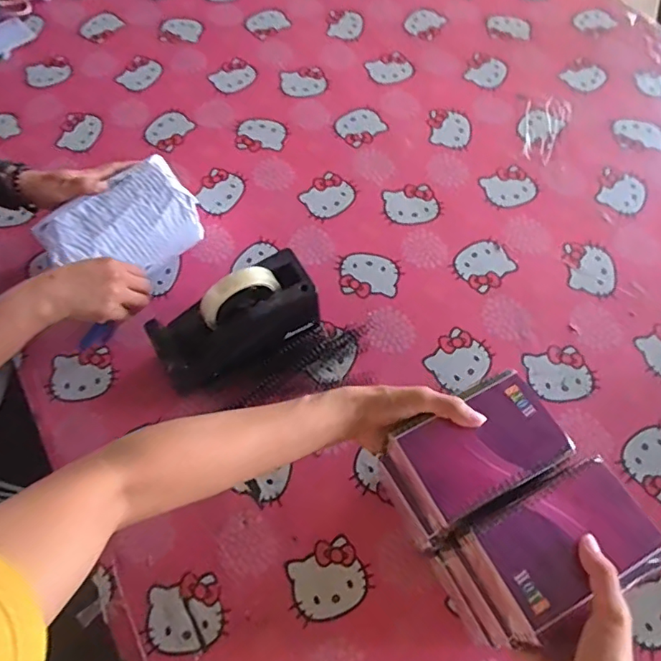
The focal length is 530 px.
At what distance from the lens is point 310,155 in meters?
0.87

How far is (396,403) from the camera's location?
1.572 ft

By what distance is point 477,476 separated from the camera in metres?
0.46

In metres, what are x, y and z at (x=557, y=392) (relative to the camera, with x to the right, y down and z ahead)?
(0.286, 0.078, 0.671)

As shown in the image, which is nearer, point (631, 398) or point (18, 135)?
point (631, 398)

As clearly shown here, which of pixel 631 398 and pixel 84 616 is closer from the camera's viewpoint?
pixel 84 616

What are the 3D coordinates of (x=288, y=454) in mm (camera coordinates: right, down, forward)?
(-36, 107, 463)

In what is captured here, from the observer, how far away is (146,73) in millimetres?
993

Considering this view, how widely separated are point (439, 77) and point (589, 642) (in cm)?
89.8

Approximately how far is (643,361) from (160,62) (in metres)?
0.98

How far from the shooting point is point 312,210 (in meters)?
0.82

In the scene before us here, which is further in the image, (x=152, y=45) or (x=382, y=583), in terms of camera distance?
(x=152, y=45)

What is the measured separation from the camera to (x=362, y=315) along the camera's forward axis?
0.72m

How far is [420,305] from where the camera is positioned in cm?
73.3

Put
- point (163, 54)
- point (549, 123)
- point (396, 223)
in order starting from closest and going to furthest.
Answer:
point (396, 223) < point (549, 123) < point (163, 54)

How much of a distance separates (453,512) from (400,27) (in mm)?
954

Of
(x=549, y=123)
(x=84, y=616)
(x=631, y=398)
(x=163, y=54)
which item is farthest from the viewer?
(x=163, y=54)

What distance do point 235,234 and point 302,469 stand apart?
36.4cm

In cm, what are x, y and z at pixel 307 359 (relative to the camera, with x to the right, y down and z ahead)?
(-3.0, 3.7, 68.3)

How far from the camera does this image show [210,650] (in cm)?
55.4

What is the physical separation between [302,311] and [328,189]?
0.28 meters

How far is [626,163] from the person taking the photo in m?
0.86

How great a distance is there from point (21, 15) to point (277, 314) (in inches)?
38.32
